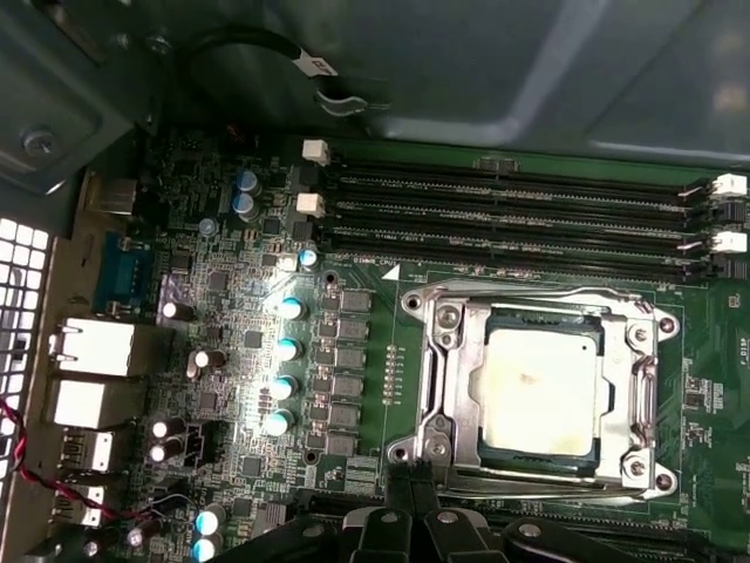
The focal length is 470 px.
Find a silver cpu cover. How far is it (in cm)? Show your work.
Location: (537, 380)
Opposite edges: (420, 386), (656, 398)
Apparent span = sqrt((656 - 420)**2 + (398 - 386)**2) = 236 px
Physical span ~ 8.3 cm
Distance = focal length * physical span / apparent span = 470 * 8.3 / 236 = 16.5 cm
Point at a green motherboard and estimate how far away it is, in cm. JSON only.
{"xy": [236, 275], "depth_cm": 17.9}
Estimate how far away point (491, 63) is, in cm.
13.8
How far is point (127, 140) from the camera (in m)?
0.174
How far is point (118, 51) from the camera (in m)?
0.123
